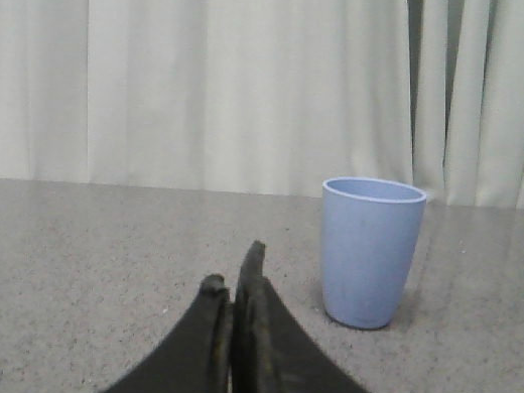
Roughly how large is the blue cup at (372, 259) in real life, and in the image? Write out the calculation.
Real span ≈ 12.3 cm
Edge pixels: (371, 328), (374, 179)
Apparent span = √((374 - 371)² + (328 - 179)²) = 149 px
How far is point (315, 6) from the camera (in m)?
0.73
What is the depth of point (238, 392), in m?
0.10
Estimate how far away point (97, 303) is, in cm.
40.0
